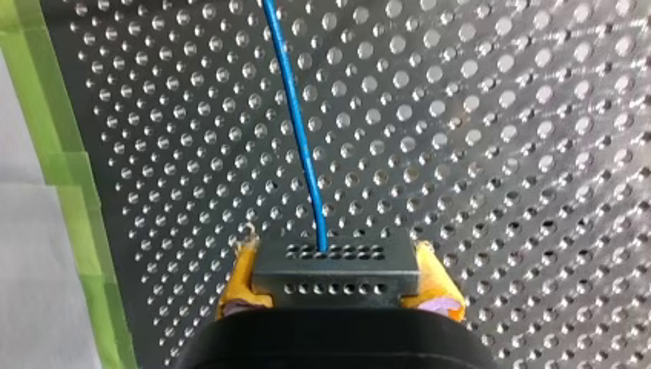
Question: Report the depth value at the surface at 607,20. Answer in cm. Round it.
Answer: 25 cm

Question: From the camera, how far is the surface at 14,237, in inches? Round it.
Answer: 17 in

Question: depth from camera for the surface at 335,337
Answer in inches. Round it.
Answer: 3 in

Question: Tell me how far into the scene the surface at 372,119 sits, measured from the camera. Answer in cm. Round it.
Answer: 30 cm

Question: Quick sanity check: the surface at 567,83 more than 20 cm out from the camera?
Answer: Yes

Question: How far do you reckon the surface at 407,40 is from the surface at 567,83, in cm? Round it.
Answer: 9 cm

